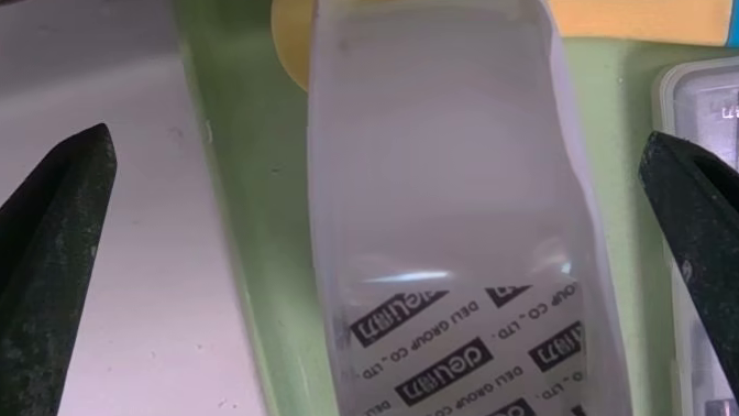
The Euclidean distance from the surface at <547, 146> to the surface at <97, 74> measures fifteen centimetres.
A string stretched from the surface at <199, 297> to the surface at <652, 338> would measure twelve centimetres.
The surface at <199, 297> is at a depth of twenty centimetres.
In camera coordinates, the surface at <22, 337> has a depth of eight centimetres.
Depth-wise, of the surface at <652, 338> and the surface at <502, 229>, the nearer is the surface at <502, 229>.
The camera is separated from the surface at <40, 121> by twenty centimetres.
